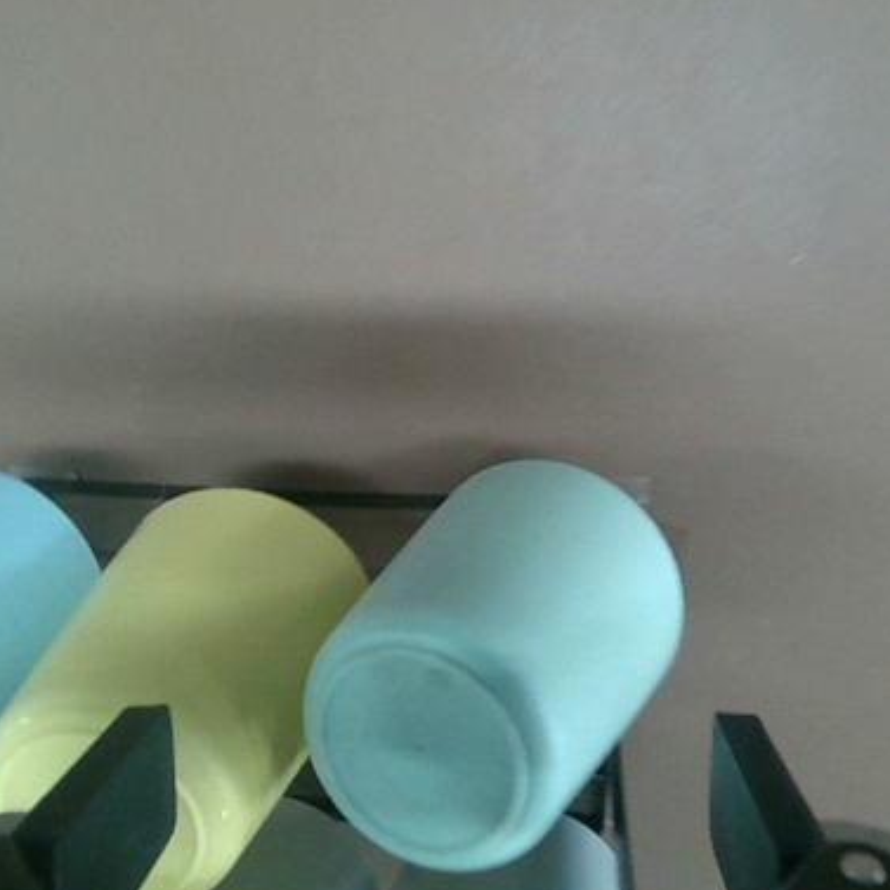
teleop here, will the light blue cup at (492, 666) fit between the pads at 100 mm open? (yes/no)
Yes
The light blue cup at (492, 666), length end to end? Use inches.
4.0
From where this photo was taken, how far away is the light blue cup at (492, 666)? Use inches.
7.1
